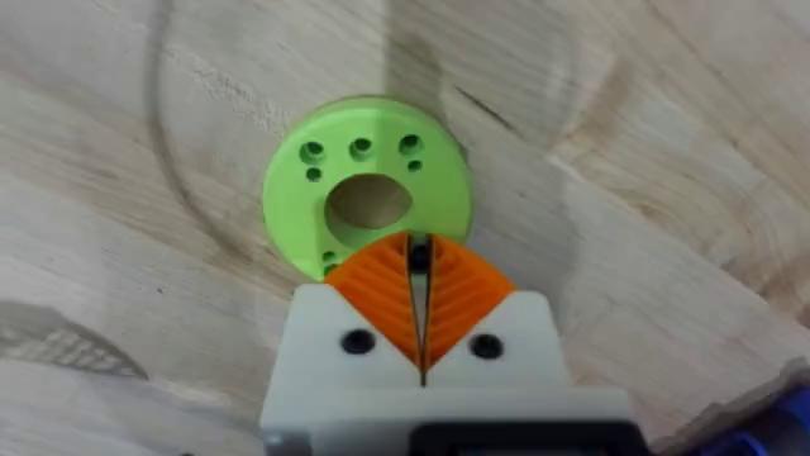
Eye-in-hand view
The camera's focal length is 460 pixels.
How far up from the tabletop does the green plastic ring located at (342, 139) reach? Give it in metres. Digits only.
0.026
